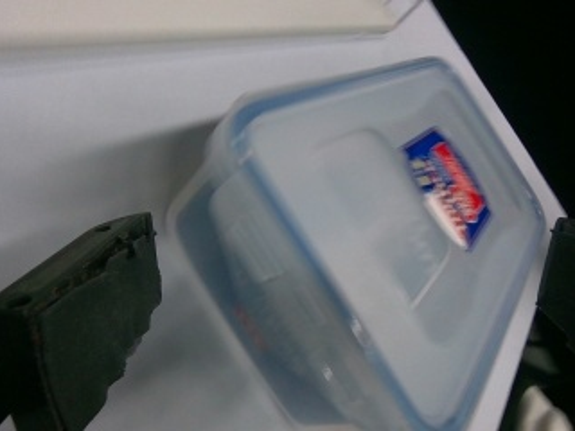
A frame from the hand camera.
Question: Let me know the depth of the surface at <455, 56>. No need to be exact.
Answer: About 46 centimetres from the camera.

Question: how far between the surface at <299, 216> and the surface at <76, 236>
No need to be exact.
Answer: roughly 9 centimetres

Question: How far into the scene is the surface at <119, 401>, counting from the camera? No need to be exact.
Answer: Close to 13 centimetres.

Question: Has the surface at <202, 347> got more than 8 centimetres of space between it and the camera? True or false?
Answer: True

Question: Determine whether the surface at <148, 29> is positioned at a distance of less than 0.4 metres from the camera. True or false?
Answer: True

